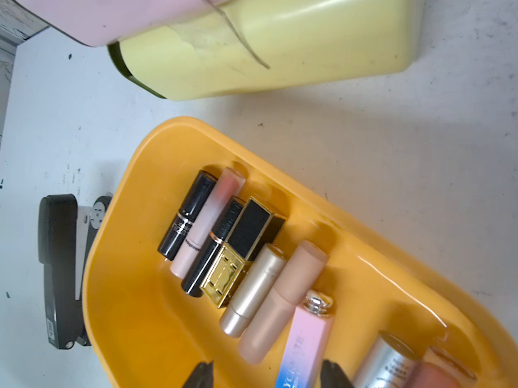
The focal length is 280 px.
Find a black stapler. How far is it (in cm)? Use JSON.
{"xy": [58, 273], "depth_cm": 27.5}
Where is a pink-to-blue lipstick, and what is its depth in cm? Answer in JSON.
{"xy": [300, 359], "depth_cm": 16.7}
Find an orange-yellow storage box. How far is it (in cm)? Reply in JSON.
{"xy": [141, 308], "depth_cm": 23.7}
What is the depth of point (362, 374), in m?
0.152
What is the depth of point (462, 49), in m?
0.161
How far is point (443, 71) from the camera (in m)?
0.164
